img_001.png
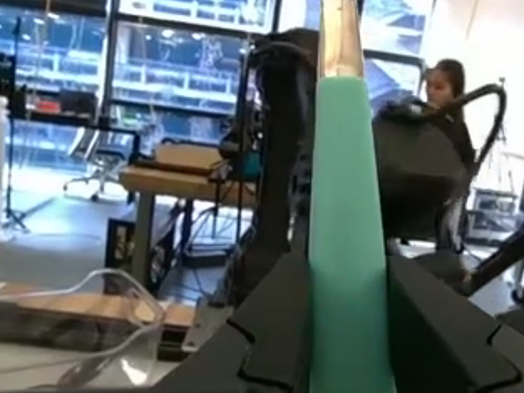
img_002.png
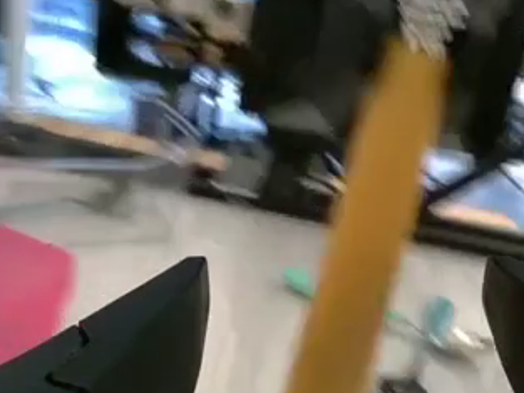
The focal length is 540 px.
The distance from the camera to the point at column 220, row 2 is 0.17 m.
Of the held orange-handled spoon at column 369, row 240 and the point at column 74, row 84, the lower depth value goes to the held orange-handled spoon at column 369, row 240.
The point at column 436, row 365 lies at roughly 0.43 m from the camera.
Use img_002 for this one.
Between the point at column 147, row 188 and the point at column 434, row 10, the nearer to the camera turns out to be the point at column 434, row 10.
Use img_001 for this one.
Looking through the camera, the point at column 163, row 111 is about 4.39 m away.
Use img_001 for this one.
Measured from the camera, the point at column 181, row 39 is 4.37 m away.
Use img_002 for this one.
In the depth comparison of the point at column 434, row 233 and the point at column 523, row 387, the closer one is the point at column 523, row 387.
